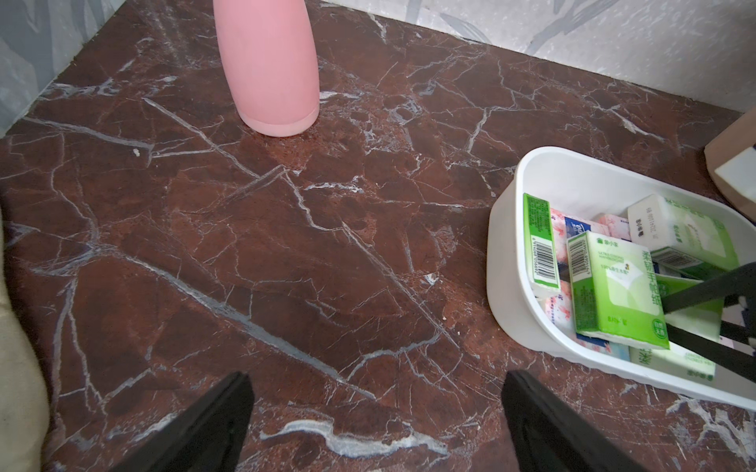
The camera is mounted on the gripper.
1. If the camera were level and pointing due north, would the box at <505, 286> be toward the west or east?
East.
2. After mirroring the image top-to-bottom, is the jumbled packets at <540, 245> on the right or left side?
Right.
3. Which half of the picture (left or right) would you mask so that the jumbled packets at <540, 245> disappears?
Right.
